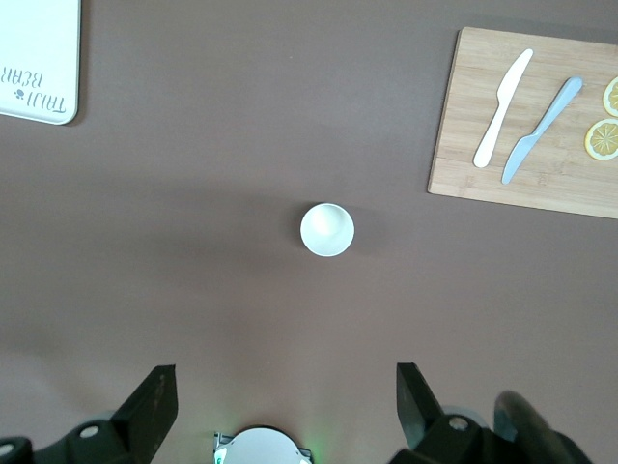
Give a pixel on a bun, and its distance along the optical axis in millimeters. The camera can't see the bun from here.
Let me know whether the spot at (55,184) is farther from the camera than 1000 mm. No.
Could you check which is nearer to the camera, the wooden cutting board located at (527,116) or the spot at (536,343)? The wooden cutting board located at (527,116) is closer to the camera.
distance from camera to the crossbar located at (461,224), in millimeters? I can't answer that: there isn't a crossbar in the photo.
